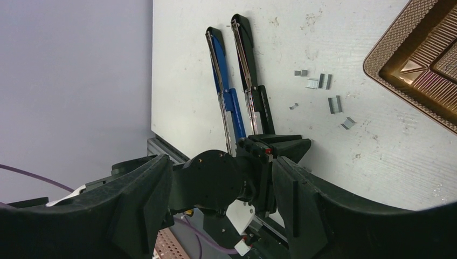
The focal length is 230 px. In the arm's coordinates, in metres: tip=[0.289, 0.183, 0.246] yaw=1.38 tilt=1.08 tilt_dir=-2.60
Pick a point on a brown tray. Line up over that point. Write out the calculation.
Brown tray: pixel (410, 63)
Going straight down, the gripper lands at: (369, 125)
Gap right in the picture ≈ 0.039 m
Gap up in the picture ≈ 0.073 m
Picture right, in the arm's axes = (cos(yaw), sin(yaw)) = (cos(1.38), sin(1.38)) = (0.190, 0.982)
Picture up, in the arm's axes = (-sin(yaw), cos(yaw)) = (-0.982, 0.190)
Move = gap right · picture right + gap up · picture up = 0.039 · (0.190, 0.982) + 0.073 · (-0.982, 0.190) = (-0.064, 0.052) m
New position = tip + move = (0.289, 0.183) + (-0.064, 0.052) = (0.225, 0.235) m
Length of the move = √((-0.064)² + 0.052²) = 0.082 m
Already lined up (within 0.02 m)? 0.082 ≥ 0.02, so no
